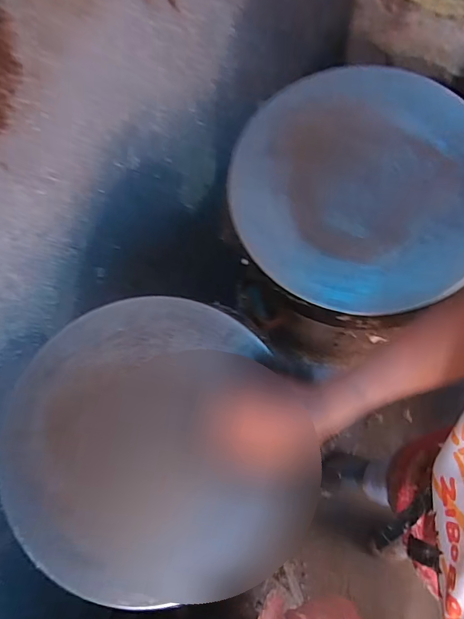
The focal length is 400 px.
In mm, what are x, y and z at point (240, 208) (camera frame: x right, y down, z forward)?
(21, -120, 601)

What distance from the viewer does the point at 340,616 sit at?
0.800ft

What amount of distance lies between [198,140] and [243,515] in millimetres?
822

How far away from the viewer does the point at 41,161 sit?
70.2 cm

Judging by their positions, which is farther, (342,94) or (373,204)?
(342,94)

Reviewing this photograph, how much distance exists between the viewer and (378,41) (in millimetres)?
861

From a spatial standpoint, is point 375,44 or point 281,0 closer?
point 375,44

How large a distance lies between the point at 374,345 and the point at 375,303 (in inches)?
6.32

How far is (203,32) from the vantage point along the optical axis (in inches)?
36.51

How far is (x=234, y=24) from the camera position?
3.224ft

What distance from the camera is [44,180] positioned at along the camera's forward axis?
70.8 cm

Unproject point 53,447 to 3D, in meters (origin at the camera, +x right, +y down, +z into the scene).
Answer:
(-0.208, 0.176, 0.488)

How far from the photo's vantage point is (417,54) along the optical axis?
0.776 m

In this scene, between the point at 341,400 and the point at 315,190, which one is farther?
the point at 315,190

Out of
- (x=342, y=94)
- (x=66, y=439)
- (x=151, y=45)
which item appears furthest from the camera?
(x=151, y=45)

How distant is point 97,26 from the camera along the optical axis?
2.452ft

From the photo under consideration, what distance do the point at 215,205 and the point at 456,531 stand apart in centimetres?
94.3

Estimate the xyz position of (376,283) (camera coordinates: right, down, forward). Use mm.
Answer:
(197, -23, 534)

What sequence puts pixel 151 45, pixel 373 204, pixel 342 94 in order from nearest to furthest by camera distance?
pixel 373 204, pixel 342 94, pixel 151 45

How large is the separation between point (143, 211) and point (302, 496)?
2.254 feet

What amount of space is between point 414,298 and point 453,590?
1.186 ft

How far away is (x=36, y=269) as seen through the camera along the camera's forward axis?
2.361 ft

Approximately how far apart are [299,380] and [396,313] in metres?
0.184
